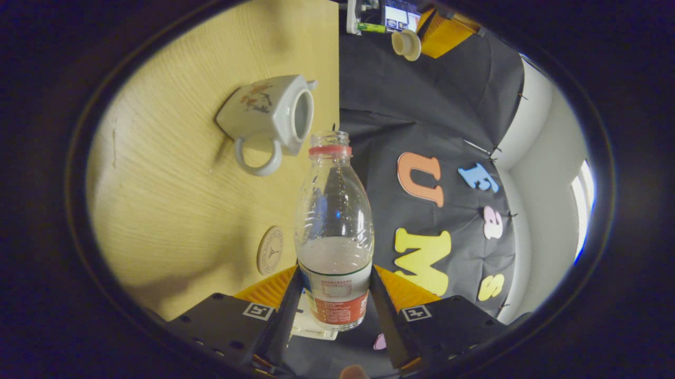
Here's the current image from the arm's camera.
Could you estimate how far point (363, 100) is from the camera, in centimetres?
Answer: 87 centimetres.
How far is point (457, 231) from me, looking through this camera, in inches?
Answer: 26 inches.
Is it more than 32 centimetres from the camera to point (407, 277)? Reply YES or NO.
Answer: YES.
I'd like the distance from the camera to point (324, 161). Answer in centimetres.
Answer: 11 centimetres.
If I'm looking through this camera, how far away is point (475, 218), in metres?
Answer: 0.72 metres.
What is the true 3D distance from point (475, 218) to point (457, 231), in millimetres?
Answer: 205 millimetres.
